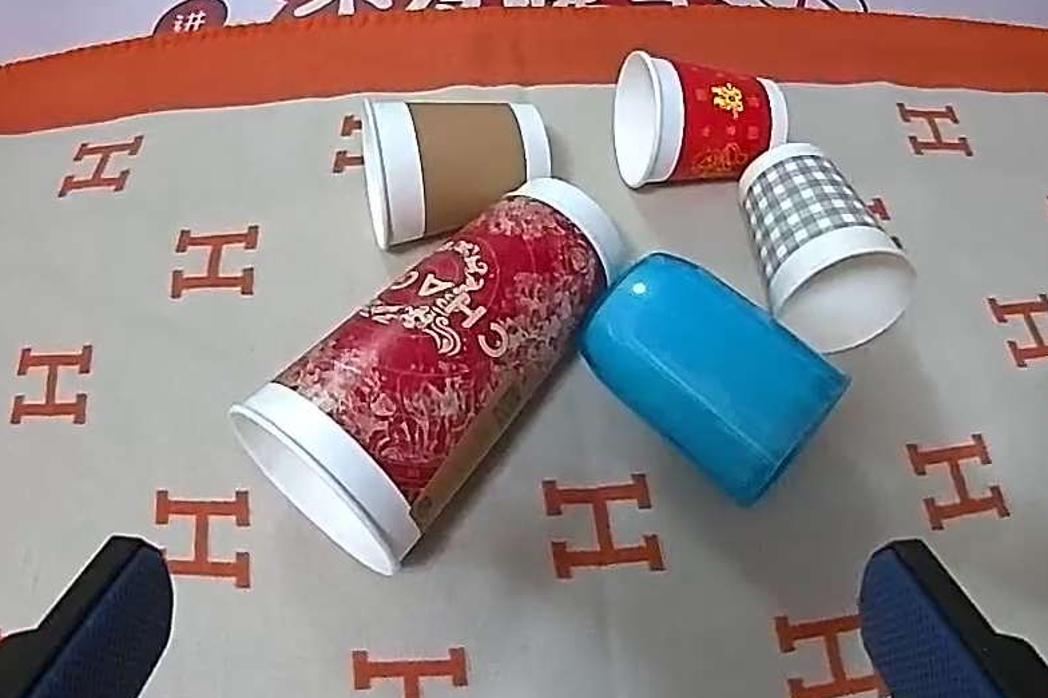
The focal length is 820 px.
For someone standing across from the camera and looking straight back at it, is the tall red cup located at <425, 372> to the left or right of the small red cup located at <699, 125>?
Right.

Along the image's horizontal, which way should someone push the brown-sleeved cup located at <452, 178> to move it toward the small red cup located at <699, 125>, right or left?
Right.

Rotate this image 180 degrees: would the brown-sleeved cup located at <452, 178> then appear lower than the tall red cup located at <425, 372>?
Yes.

